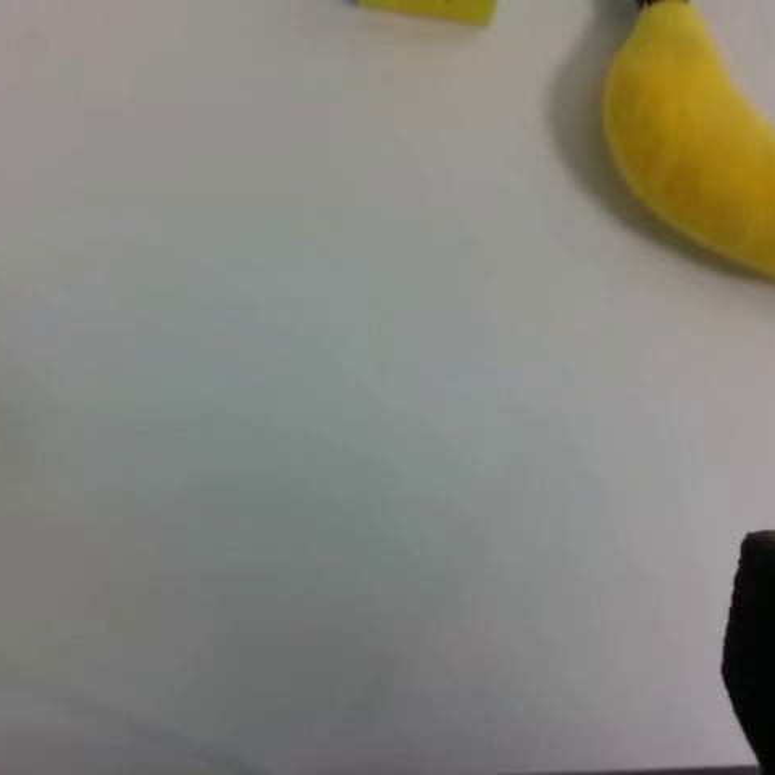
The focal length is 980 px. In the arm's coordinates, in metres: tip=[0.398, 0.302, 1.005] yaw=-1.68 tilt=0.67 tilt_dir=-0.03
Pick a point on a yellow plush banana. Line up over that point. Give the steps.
Yellow plush banana: pixel (716, 170)
Where the gripper would land: (352, 636)
Gap right in the picture ≈ 0.133 m
Gap up in the picture ≈ 0.153 m
Picture right, in the arm's axes = (cos(yaw), sin(yaw)) = (cos(-1.68), sin(-1.68)) = (-0.109, -0.994)
Picture up, in the arm's axes = (-sin(yaw), cos(yaw)) = (0.994, -0.109)
Move = gap right × picture right + gap up × picture up = 0.133 × (-0.109, -0.994) + 0.153 × (0.994, -0.109) = (0.138, -0.149) m
Goal = tip + move = (0.398, 0.302) + (0.138, -0.149) = (0.536, 0.153) m
Length of the move = √(0.138² + (-0.149)²) = 0.203 m
Lined up to begin with (within 0.02 m)? 0.203 ≥ 0.02, so no
